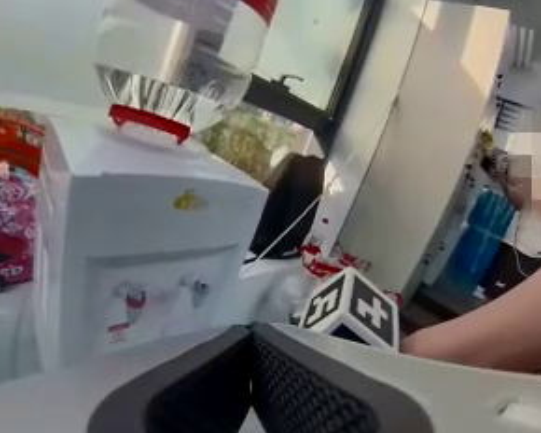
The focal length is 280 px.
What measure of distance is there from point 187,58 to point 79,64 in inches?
24.42

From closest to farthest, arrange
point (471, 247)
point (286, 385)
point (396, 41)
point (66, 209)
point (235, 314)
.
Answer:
point (286, 385) → point (66, 209) → point (235, 314) → point (396, 41) → point (471, 247)

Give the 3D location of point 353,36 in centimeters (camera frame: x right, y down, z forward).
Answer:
(47.5, -97.9, 132.8)

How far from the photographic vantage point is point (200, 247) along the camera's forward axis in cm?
39.8

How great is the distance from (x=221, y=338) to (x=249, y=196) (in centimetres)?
33.2

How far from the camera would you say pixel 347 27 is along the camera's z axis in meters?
1.279

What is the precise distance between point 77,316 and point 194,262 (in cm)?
18.2

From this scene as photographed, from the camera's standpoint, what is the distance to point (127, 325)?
1.342ft

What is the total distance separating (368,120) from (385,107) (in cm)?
11.1

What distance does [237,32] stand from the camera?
0.315 metres

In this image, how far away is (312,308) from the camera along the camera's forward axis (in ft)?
0.843

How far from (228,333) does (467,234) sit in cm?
338.8

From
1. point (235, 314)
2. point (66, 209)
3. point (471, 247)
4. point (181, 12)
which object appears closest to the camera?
point (66, 209)

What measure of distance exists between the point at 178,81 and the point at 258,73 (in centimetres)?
86.6

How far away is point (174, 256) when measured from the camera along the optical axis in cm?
37.8

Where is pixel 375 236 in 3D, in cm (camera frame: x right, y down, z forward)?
(52.3, 10.4, 136.7)

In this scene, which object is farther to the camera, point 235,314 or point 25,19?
point 235,314

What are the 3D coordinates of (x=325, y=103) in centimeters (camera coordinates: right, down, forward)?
(31.1, -61.9, 145.7)

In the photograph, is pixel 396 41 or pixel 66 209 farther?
pixel 396 41

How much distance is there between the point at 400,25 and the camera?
4.041 ft

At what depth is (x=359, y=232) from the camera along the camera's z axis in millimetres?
1424

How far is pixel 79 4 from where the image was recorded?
544 millimetres

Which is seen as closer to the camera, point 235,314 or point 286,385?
point 286,385
